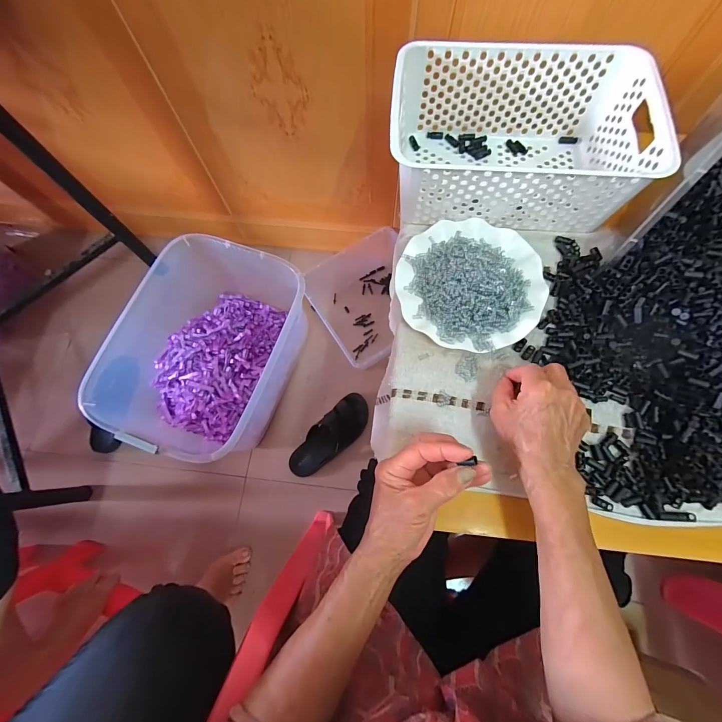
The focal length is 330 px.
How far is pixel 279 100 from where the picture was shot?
1.978 ft

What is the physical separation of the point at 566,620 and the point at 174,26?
89.9 centimetres

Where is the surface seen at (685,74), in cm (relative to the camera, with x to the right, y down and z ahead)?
(48.6, -42.9, 49.4)

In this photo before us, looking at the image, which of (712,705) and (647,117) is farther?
(712,705)

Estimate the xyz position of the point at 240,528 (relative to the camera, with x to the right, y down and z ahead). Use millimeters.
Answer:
(-299, 415, 817)

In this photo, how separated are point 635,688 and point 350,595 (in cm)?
22.7

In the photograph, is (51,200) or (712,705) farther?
(51,200)

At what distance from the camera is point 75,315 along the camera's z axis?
985 mm

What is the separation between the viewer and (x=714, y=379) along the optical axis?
0.36 m

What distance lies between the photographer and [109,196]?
0.87 metres

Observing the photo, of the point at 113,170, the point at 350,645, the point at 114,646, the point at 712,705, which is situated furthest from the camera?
the point at 113,170

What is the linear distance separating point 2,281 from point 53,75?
25.22 inches

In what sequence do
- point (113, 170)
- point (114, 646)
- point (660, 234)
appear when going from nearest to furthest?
point (114, 646)
point (660, 234)
point (113, 170)

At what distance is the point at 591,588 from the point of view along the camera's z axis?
0.27 metres

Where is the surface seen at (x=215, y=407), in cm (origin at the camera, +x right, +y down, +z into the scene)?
(-36.2, 11.6, 81.9)

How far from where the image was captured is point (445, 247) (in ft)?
1.42

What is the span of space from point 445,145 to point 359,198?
34.3 centimetres

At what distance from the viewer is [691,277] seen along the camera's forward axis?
1.212 feet

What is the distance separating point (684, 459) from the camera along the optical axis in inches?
13.72

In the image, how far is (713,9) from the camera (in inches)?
16.90

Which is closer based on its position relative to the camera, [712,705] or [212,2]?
[212,2]

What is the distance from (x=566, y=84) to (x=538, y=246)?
21.5 cm

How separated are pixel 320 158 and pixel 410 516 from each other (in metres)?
0.73
